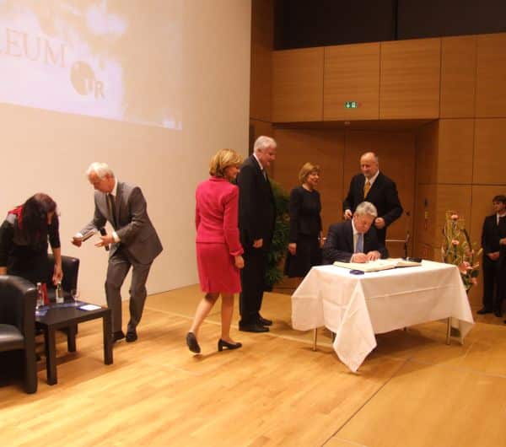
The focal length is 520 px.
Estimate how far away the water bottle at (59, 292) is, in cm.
367.6
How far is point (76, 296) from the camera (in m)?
3.79
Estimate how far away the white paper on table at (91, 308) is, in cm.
354.9
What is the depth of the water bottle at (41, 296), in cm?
357.6
